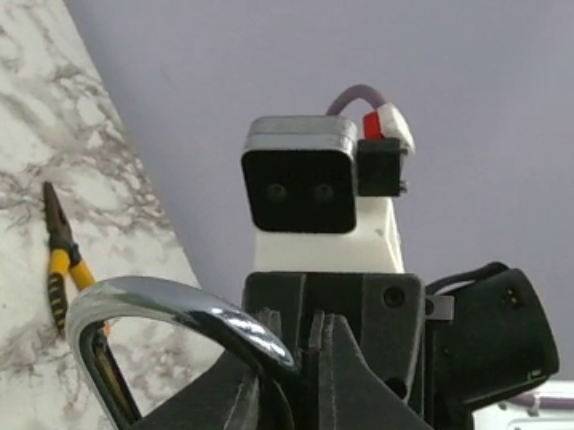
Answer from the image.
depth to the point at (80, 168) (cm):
70
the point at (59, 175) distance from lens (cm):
65
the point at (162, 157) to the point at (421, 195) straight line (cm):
35
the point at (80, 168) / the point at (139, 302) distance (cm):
63
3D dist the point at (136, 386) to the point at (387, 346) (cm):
45
